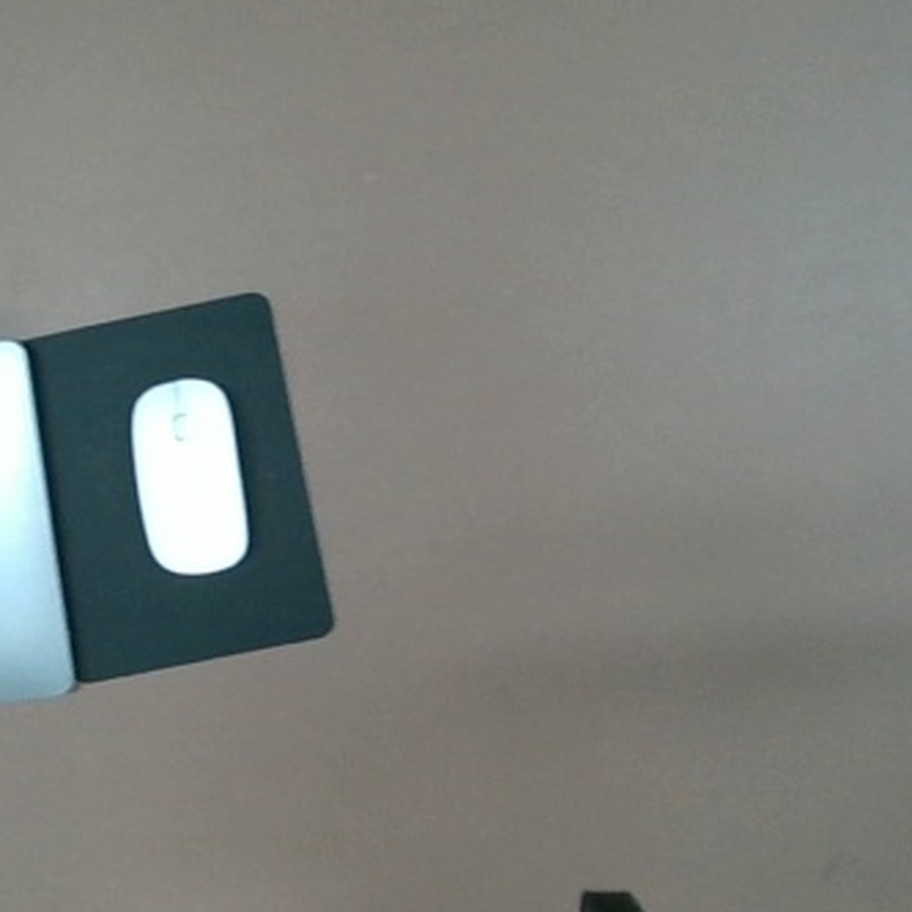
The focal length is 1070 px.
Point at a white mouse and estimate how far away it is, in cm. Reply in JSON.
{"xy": [179, 425], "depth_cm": 62.2}
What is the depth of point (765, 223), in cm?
61.8
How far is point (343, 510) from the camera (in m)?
0.636
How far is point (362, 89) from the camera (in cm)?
61.1
